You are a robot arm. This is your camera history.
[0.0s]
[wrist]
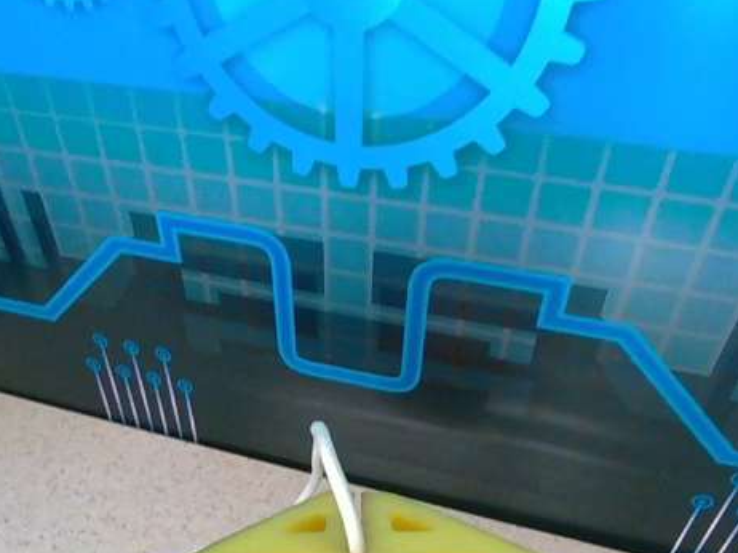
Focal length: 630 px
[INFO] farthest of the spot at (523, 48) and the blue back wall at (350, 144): blue back wall at (350, 144)
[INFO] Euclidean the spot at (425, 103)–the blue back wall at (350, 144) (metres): 0.062
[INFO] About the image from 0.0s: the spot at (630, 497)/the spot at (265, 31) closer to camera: spot at (265, 31)
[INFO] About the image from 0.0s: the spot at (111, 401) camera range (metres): 0.693
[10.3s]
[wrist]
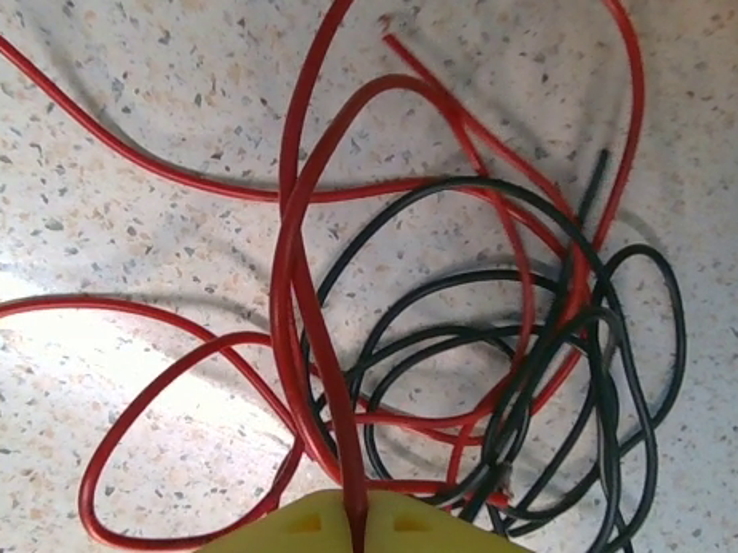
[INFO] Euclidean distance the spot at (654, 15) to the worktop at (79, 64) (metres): 0.159
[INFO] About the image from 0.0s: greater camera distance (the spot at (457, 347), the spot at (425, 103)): spot at (457, 347)
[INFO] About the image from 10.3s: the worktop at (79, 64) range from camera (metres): 0.160
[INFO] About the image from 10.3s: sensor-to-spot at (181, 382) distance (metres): 0.186
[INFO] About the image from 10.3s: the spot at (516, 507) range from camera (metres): 0.215
